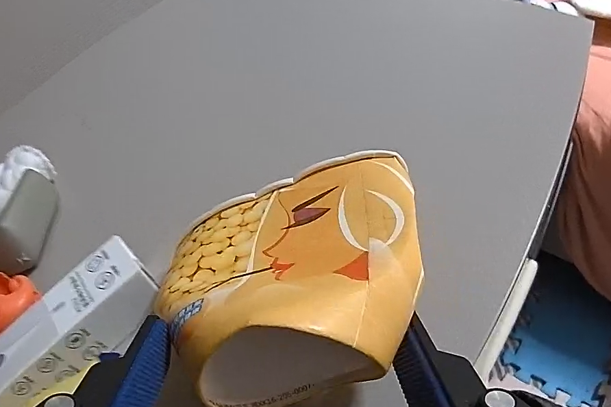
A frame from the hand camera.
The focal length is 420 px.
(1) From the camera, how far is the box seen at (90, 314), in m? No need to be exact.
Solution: 0.15 meters
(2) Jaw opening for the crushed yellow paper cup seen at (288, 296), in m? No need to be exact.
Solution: 0.07 meters
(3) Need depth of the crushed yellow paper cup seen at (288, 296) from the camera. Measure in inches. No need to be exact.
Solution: 4 inches
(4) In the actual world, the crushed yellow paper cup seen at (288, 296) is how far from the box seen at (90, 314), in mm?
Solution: 91 millimeters
